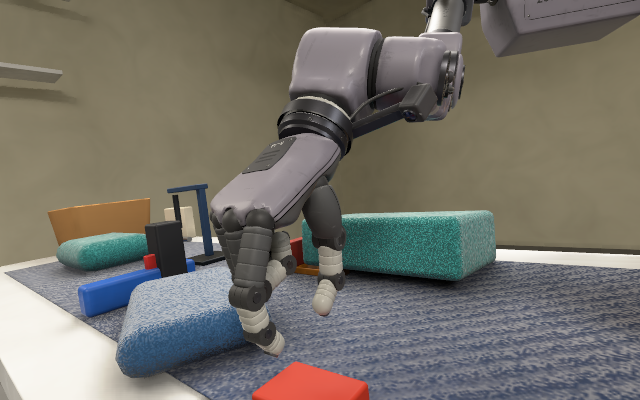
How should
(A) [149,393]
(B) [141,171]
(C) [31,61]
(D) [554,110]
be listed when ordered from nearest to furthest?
(A) [149,393]
(C) [31,61]
(B) [141,171]
(D) [554,110]

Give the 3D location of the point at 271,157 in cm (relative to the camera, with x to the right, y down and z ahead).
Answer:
(-3.5, -3.1, 25.1)

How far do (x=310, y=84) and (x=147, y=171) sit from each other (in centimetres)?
279.6

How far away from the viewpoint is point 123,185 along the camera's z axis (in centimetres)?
258.4

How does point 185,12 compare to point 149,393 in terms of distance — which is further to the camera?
point 185,12

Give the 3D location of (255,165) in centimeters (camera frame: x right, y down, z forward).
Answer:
(-4.8, -2.6, 25.5)

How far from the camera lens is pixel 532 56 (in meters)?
3.22

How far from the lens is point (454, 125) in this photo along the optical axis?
375.0cm

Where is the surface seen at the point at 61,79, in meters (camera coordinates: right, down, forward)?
(-1.749, -0.816, 2.324)

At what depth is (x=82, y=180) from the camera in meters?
2.39

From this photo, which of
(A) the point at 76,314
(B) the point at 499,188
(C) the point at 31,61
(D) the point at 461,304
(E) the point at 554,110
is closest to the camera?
(D) the point at 461,304

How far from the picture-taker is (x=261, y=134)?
11.863 feet

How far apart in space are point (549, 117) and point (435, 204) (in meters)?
1.39

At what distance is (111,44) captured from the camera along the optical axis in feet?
8.43

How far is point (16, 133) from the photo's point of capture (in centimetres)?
213.6

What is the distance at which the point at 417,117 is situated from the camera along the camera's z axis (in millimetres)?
258

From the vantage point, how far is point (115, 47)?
2588mm

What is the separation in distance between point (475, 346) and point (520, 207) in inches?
142.32

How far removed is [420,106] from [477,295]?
311mm

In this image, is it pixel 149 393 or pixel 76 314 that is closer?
pixel 149 393

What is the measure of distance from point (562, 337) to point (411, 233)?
0.21 metres

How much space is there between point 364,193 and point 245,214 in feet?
14.62

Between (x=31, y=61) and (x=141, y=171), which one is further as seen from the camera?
(x=141, y=171)
